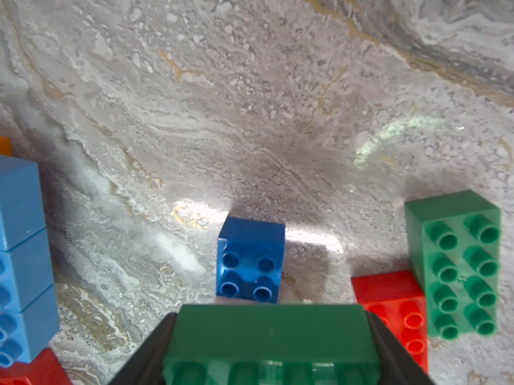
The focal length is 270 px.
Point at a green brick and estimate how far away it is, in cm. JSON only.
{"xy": [256, 362], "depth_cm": 7.5}
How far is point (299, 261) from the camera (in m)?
0.147
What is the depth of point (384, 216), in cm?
13.5
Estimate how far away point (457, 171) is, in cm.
12.5
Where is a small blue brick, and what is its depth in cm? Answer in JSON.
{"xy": [250, 240], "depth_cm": 12.4}
